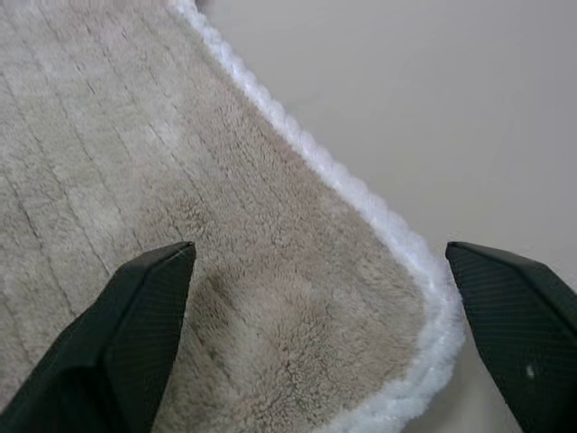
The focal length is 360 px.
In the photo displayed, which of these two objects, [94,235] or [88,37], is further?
[88,37]

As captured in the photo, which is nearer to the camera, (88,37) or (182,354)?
(182,354)

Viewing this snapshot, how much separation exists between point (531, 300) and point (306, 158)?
77 mm

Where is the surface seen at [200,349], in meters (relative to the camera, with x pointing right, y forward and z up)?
(-0.021, 0.089, -0.034)

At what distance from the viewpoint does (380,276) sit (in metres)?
0.100

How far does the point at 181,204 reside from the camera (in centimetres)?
11.5

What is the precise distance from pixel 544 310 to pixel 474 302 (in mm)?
22

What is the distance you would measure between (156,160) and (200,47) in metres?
0.064

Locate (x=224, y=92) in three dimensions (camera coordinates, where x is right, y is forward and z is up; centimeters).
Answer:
(-2.4, 14.1, 4.9)

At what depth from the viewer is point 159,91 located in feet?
0.453

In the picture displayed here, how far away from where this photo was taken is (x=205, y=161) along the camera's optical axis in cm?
12.4

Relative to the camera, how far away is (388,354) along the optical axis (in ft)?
0.296

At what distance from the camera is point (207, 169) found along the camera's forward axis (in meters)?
0.121

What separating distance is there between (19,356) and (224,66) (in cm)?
12.4

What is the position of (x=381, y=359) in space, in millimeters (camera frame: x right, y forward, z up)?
(25, 90, -37)

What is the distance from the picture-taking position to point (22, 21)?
149 millimetres

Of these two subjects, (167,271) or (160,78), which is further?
(160,78)

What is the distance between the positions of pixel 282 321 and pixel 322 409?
0.023 meters

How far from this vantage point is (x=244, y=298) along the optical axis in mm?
97

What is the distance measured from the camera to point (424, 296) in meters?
0.096
